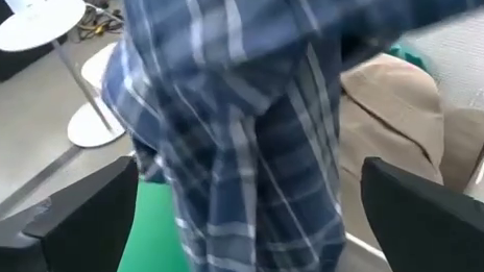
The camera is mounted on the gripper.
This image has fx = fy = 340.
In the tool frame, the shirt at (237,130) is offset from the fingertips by 0.3 centimetres left, 0.2 centimetres up and 2.8 centimetres forward.
